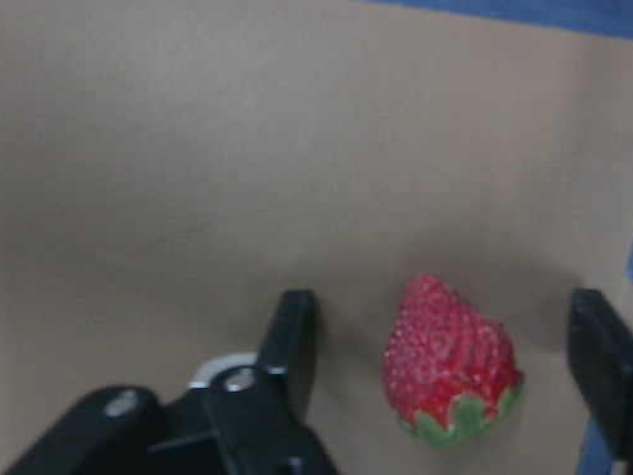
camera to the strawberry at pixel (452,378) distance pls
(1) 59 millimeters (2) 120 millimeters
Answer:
(2)
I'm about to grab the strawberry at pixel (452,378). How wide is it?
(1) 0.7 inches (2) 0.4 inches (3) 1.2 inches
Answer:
(3)
